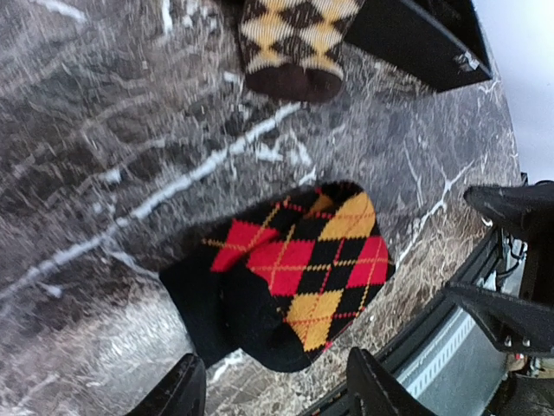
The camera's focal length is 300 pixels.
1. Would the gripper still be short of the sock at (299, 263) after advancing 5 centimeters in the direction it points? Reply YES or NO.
YES
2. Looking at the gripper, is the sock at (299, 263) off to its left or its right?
right
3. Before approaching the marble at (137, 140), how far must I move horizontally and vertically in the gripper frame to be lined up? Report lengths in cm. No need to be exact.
left by 8 centimeters, up by 6 centimeters
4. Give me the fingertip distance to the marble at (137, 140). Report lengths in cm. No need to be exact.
13 centimeters
